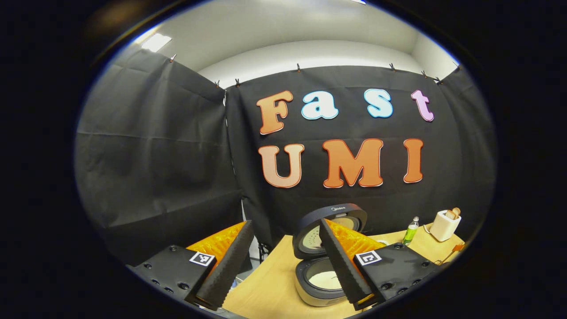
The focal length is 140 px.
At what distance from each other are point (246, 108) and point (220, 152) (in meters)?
0.45

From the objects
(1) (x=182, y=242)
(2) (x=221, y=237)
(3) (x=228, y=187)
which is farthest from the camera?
(3) (x=228, y=187)

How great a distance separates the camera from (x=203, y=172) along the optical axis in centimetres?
77.3

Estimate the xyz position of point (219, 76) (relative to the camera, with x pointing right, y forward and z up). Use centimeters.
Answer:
(-70.1, 116.5, 104.7)

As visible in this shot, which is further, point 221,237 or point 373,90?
point 373,90

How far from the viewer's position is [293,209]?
37.63 inches

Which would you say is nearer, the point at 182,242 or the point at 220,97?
the point at 182,242

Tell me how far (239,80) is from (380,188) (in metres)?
1.52

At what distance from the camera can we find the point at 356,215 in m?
0.34

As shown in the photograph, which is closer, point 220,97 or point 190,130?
point 190,130

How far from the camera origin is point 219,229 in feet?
2.50

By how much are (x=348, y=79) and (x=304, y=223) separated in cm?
103.5

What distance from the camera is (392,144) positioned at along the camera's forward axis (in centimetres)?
68.1

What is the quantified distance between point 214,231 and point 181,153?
566mm

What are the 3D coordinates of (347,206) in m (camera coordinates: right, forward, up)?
(0.175, 0.338, -0.139)

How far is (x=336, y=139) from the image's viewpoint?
812mm

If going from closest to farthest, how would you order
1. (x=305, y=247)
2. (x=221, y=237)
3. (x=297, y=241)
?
(x=221, y=237) → (x=297, y=241) → (x=305, y=247)

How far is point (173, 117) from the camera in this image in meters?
0.58

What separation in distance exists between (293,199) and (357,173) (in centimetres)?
46.8

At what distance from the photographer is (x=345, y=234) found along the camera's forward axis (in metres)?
0.11

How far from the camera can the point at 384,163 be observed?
0.70 m

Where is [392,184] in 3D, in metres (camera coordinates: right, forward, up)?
(0.675, 0.681, -0.162)

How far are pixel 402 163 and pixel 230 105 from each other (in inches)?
54.94
